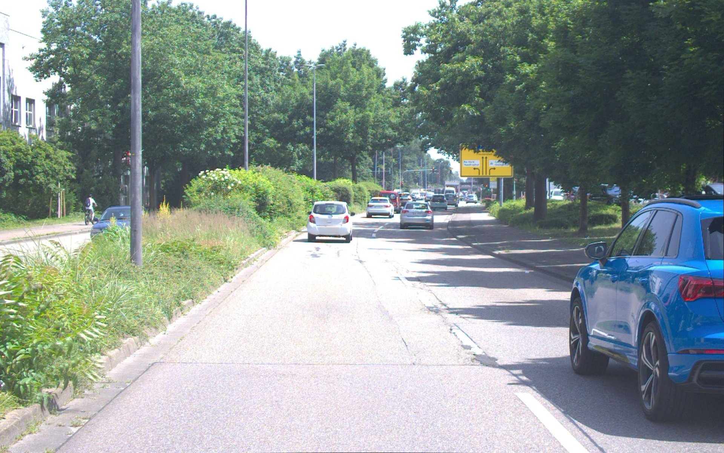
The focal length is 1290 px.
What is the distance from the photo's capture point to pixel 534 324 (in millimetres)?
17631

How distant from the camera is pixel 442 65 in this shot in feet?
185

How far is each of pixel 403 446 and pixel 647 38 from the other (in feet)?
74.7

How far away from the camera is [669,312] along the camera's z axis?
29.3 ft

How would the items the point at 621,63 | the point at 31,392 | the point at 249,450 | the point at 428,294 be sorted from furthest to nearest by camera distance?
1. the point at 621,63
2. the point at 428,294
3. the point at 31,392
4. the point at 249,450

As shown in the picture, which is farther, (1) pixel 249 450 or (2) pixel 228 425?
(2) pixel 228 425

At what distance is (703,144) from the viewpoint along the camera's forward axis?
26438 mm

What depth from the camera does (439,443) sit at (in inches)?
334

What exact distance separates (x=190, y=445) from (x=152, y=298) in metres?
7.27

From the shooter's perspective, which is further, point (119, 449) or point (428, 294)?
point (428, 294)

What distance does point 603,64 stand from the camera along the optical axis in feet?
92.7

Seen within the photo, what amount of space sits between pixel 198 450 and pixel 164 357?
16.3ft

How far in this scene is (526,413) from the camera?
31.6 feet

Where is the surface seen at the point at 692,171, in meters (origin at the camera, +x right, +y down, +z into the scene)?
(7.33, -1.10, 28.42)

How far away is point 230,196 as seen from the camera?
4013 centimetres

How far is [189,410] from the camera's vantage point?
963 cm

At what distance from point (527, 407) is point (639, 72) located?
1937 cm

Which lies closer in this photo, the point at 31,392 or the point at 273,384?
the point at 31,392

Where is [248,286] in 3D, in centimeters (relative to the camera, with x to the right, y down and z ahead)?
(-204, 117, 2377)

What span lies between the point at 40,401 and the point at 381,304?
11.7 m

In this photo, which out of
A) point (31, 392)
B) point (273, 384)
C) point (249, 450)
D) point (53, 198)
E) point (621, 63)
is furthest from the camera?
point (53, 198)

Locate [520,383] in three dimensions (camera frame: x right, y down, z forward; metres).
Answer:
(1.42, 1.41, 11.40)

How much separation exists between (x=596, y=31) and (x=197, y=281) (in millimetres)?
14401
